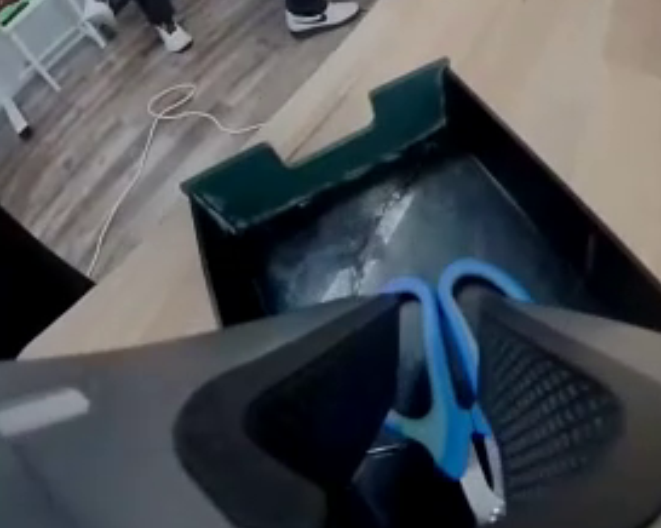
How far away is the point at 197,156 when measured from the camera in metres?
1.18

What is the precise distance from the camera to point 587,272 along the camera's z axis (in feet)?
0.44

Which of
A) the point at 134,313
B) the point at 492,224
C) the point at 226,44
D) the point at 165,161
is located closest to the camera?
the point at 492,224

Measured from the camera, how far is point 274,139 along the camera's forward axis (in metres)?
0.22

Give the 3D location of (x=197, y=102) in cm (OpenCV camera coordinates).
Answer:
(-50.7, -54.0, 126.3)

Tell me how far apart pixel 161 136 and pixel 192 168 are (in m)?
0.21

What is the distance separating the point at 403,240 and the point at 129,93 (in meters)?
1.63

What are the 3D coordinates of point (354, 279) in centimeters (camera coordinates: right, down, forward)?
(1.1, 0.8, 18.1)

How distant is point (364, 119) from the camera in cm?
20.4

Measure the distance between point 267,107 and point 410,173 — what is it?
3.692 ft

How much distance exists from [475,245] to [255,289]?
4.28 inches

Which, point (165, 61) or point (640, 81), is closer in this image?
point (640, 81)

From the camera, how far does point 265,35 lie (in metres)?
1.33

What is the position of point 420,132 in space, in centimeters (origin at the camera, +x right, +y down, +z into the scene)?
(4.6, -6.8, 18.2)

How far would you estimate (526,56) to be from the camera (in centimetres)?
18.6

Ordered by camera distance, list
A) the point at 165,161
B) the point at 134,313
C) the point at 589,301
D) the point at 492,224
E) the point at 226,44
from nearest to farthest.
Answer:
1. the point at 589,301
2. the point at 492,224
3. the point at 134,313
4. the point at 165,161
5. the point at 226,44

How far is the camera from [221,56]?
1338 mm

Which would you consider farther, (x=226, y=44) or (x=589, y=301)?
(x=226, y=44)

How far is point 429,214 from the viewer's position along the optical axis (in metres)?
0.18

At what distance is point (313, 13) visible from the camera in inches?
46.26

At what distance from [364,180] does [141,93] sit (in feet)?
5.05

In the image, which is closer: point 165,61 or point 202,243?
point 202,243

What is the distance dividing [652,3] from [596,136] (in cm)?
17.1
